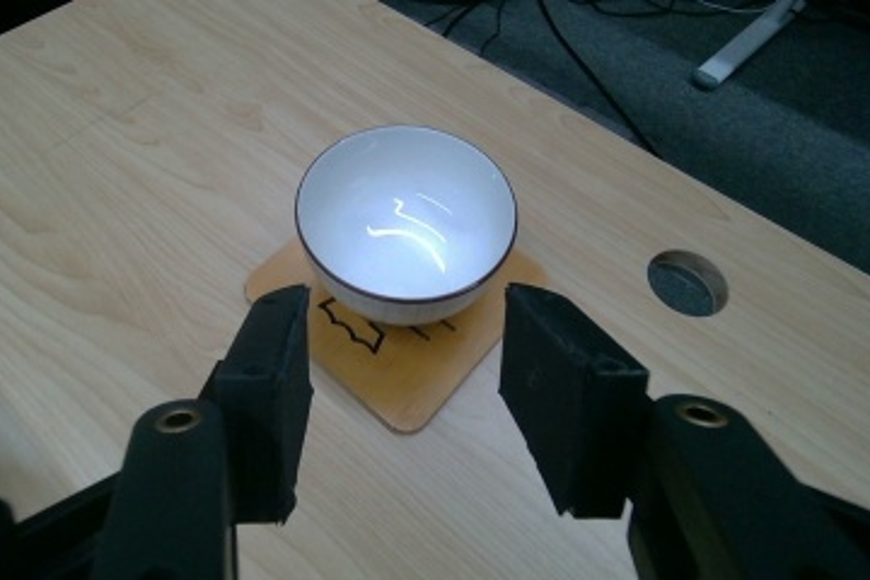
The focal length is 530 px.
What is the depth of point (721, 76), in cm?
139.7
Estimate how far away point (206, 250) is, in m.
0.341
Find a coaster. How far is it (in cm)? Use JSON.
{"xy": [402, 366], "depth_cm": 29.6}
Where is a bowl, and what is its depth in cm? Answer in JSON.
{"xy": [404, 211], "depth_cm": 28.3}
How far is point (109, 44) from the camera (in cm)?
44.6
